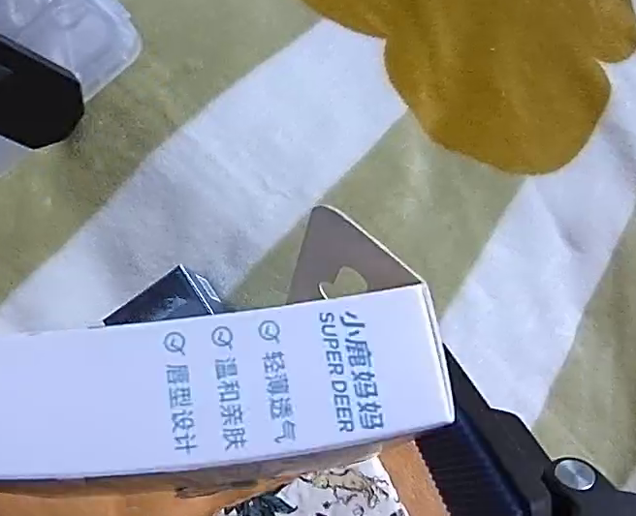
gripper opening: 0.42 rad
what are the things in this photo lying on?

a striped green and white cloth

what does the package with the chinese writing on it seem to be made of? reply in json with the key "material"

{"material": "cardboard"}

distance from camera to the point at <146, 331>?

91mm.

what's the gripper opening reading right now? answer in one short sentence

the gripper opening reads 0.42 rad.

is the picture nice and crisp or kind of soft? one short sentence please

it's a bit soft and grainy, though the large printed text is still readable.

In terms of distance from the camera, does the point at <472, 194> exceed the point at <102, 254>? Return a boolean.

True

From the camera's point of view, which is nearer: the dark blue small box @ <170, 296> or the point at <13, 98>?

The point at <13, 98>.

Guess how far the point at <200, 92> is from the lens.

258mm.

